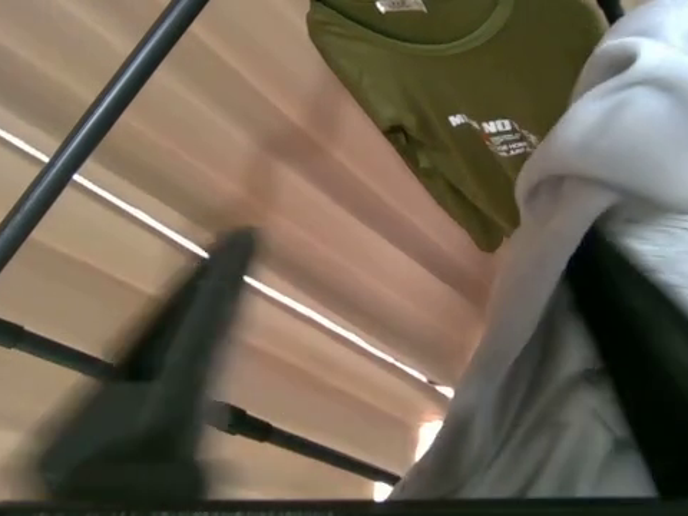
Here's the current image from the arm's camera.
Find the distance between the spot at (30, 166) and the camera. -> 59.3 centimeters
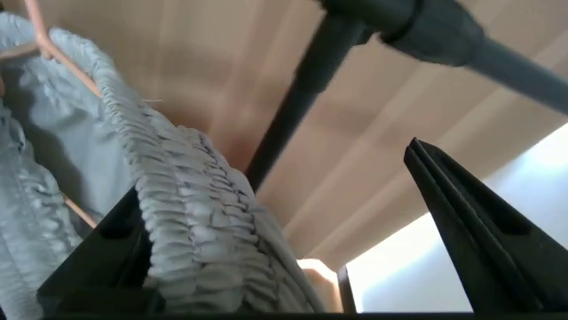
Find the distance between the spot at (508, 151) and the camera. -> 73.0 centimeters
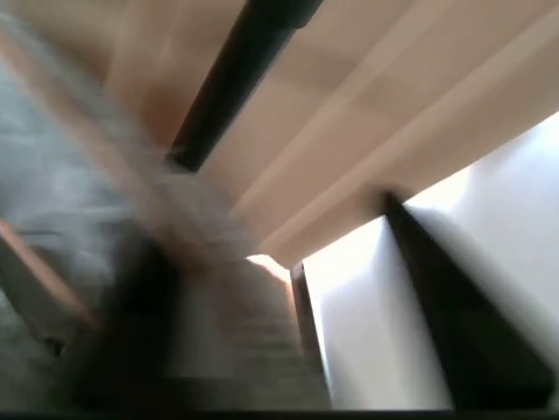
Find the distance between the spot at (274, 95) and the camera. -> 64.4 centimeters
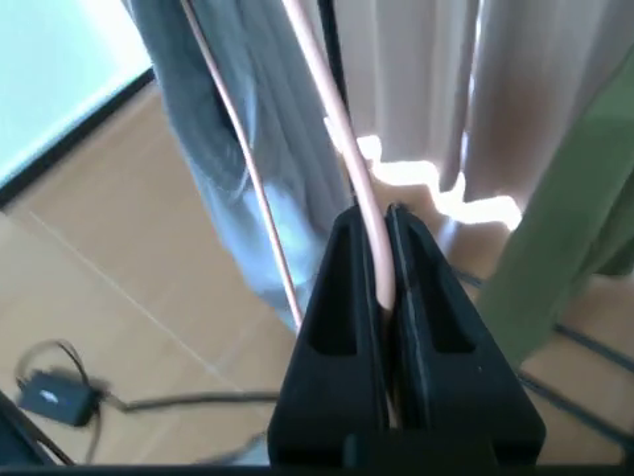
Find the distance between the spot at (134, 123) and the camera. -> 165.6 centimeters
